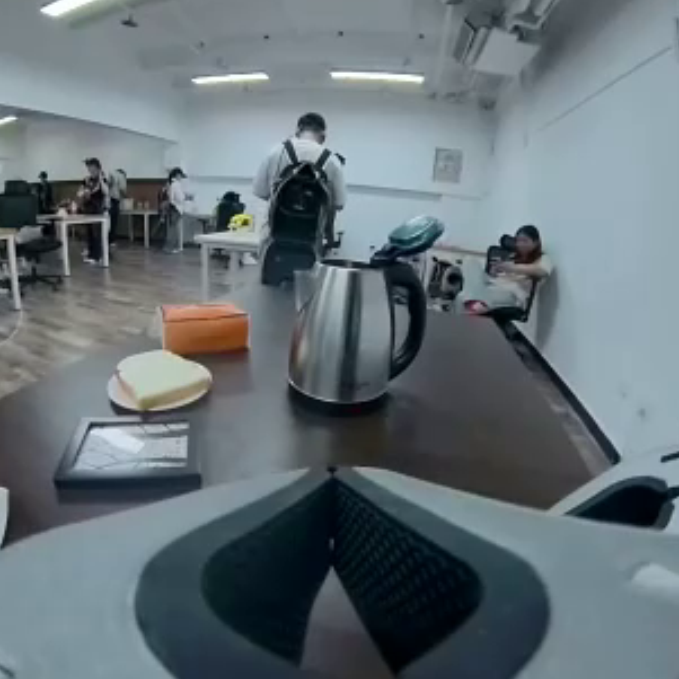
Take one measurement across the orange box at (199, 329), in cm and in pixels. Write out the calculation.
Physical size: about 15.1 cm
Edges: (163, 329), (247, 329)
Size in the image = 247 - 163 = 84 px
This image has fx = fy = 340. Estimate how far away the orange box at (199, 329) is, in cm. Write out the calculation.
Depth = focal length * physical size / size in the image = 340 * 15.1 / 84 = 61.1 cm
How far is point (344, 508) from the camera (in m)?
0.096
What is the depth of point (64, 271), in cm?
322.8
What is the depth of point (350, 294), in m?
0.463
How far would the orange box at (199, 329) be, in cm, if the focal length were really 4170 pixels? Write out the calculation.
Depth = focal length * physical size / size in the image = 4170 * 15.1 / 84 = 749.6 cm
